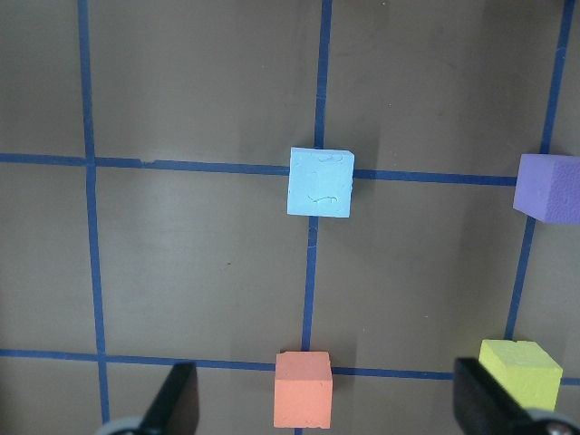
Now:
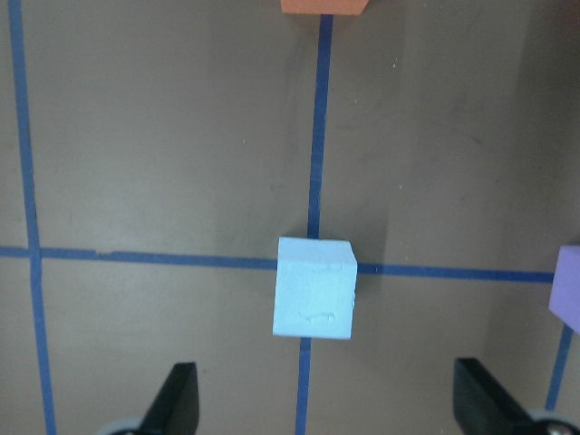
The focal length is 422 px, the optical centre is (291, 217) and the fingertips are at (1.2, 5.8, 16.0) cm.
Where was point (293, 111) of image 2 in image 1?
[302, 41]
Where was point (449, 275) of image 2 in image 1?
[430, 180]
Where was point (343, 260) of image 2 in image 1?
[343, 154]
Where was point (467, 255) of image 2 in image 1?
[445, 162]
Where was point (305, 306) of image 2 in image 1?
[313, 191]
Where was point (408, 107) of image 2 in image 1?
[395, 37]
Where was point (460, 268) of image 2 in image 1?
[440, 173]
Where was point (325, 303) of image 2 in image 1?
[329, 188]
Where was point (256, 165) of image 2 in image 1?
[273, 87]
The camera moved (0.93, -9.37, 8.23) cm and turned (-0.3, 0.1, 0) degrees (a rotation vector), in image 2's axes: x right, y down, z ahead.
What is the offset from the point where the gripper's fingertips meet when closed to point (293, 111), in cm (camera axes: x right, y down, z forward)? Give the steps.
In image 1: (302, 41)
Lens distortion: small
Without the rotation = (302, 41) rotated by (0.3, -0.1, 0) degrees = (301, 38)
Shift in y = 38 - 111 = -73 px
Pixels from centre = 38 - 217 = -179 px
Depth = (focal length * move down - pixels from centre * move ahead) / shift = (422 * (-9.37) - (-179) * 8.23) / (-73) = (-3954.14 - (-1473.17)) / (-73) = -2480.97 / (-73) = 34.0 cm
Right of the camera = (x - centre x) * depth / focal length = (293 - 291) * 34.0 / 422 = 0.2 cm
Down from the camera = (y - centre y) * depth / focal length = (111 - 217) * 34.0 / 422 = -8.5 cm
Offset = (right, down, depth) - fingertips = (0.2, -8.5, 34.0) - (1.2, 5.8, 16.0) = (-1.0, -14.3, 18.0) cm
Would closing now pinch that exact spot? no
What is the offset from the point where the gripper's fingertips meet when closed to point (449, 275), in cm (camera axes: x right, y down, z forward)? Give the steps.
In image 1: (430, 180)
Lens distortion: small
Without the rotation = (430, 180) rotated by (0.3, -0.1, 0) degrees = (429, 178)
Shift in y = 178 - 275 = -97 px
Pixels from centre = 178 - 217 = -39 px
Depth = (focal length * move down - pixels from centre * move ahead) / shift = (422 * (-9.37) - (-39) * 8.23) / (-97) = (-3954.14 - (-320.97)) / (-97) = -3633.17 / (-97) = 37.5 cm
Right of the camera = (x - centre x) * depth / focal length = (449 - 291) * 37.5 / 422 = 14.0 cm
Down from the camera = (y - centre y) * depth / focal length = (275 - 217) * 37.5 / 422 = 5.2 cm
Offset = (right, down, depth) - fingertips = (14.0, 5.2, 37.5) - (1.2, 5.8, 16.0) = (12.8, -0.6, 21.5) cm
Would closing now pinch that exact spot? no
